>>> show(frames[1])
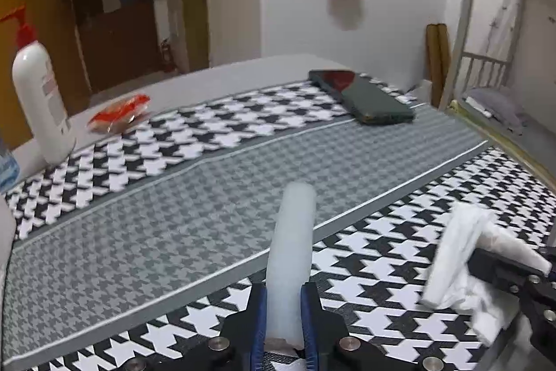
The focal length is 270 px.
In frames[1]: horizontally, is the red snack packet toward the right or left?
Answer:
left
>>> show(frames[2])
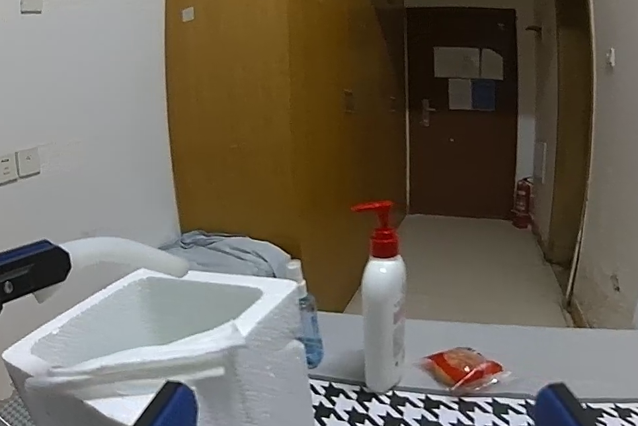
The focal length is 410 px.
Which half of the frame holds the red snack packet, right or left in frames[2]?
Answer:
right
